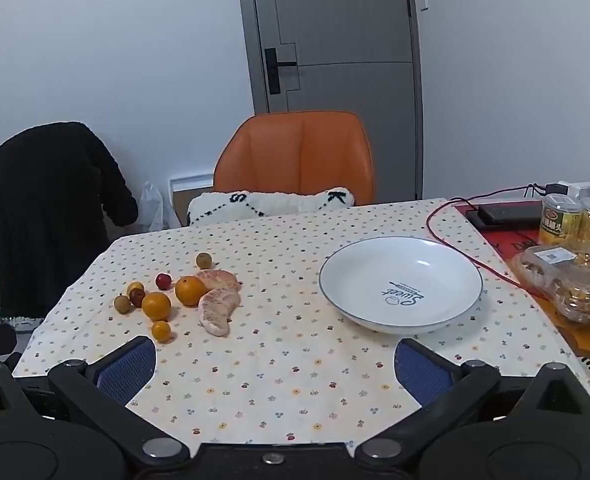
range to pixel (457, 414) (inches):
2.6
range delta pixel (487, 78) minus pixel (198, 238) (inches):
18.7
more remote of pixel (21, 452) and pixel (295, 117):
pixel (295, 117)
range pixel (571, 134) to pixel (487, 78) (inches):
19.0
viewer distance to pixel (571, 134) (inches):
31.6
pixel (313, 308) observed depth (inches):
18.7
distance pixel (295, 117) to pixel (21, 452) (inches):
43.2
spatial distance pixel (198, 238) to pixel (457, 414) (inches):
26.4
